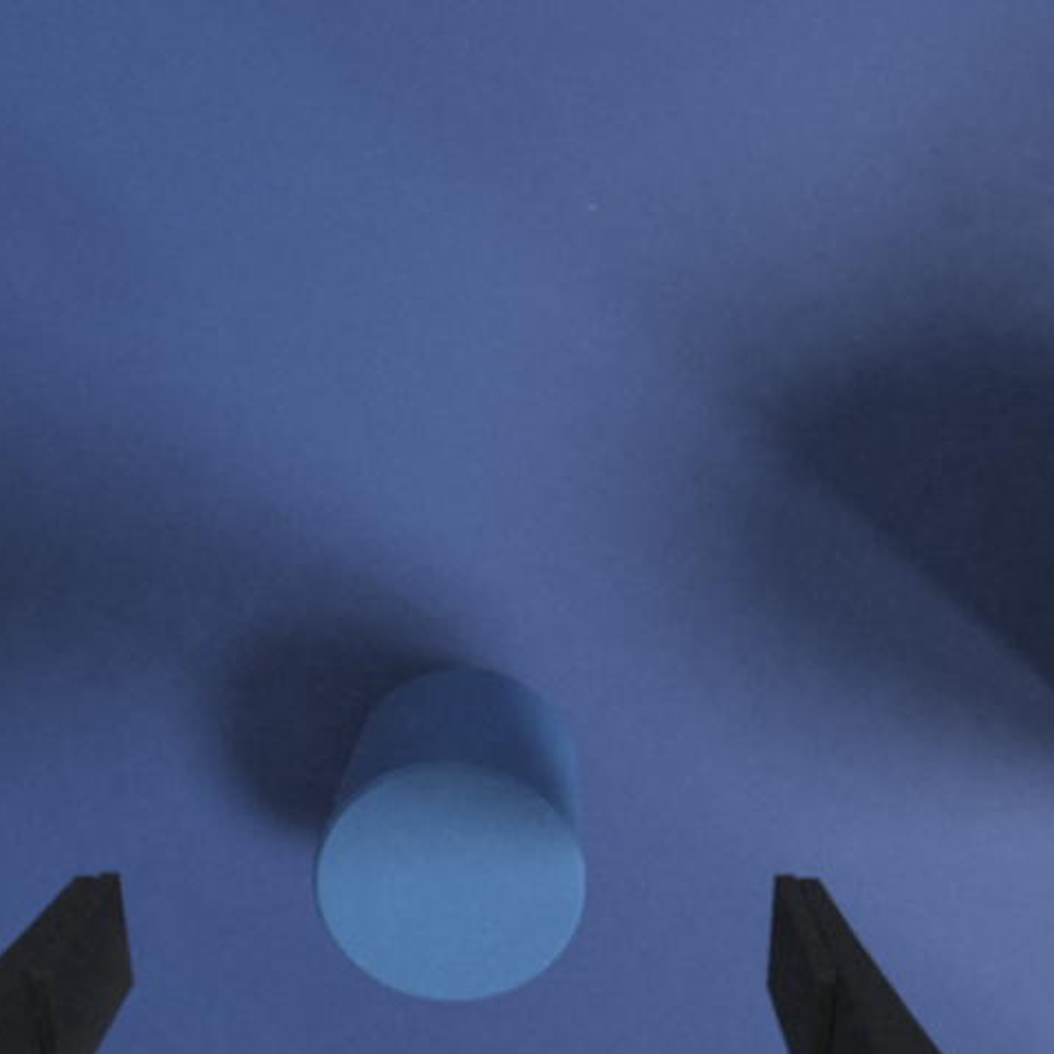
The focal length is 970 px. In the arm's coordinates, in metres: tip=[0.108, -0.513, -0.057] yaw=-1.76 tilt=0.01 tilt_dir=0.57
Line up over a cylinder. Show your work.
Cylinder: pixel (455, 839)
Spot straight below the gripper: (463, 815)
Gap right in the image ≈ 0.000 m
Gap up in the image ≈ -0.003 m
Image right, in the arm's axes = (cos(yaw), sin(yaw)) = (cos(-1.76), sin(-1.76)) = (-0.188, -0.982)
Image up, in the arm's axes = (-sin(yaw), cos(yaw)) = (0.982, -0.188)
Move = gap right × image right + gap up × image up = 0.000 × (-0.188, -0.982) + (-0.003) × (0.982, -0.188) = (-0.003, 0.001) m
Target = tip + move = (0.108, -0.513) + (-0.003, 0.001) = (0.105, -0.512) m
Length of the move = √((-0.003)² + 0.001²) = 0.003 m
Lined up before the move (within 0.02 m)? 0.003 < 0.02, so yes
